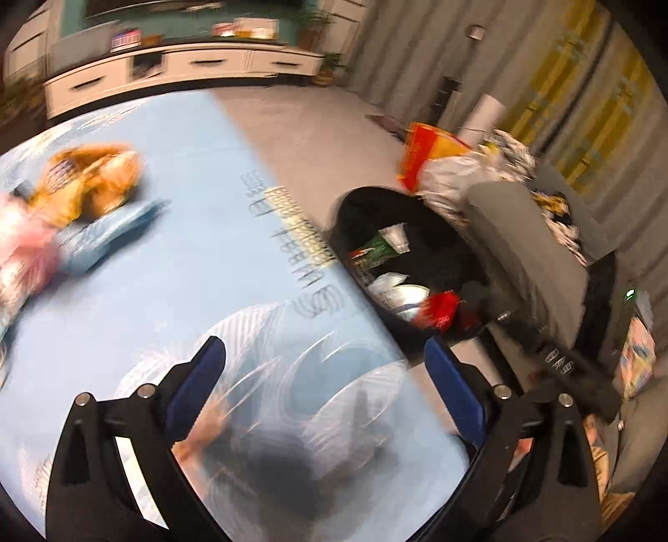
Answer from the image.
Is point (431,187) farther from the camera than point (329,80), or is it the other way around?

point (329,80)

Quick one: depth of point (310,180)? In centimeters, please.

103.0

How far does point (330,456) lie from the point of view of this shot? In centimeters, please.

14.0

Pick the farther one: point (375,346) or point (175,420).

point (375,346)

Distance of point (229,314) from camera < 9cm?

no

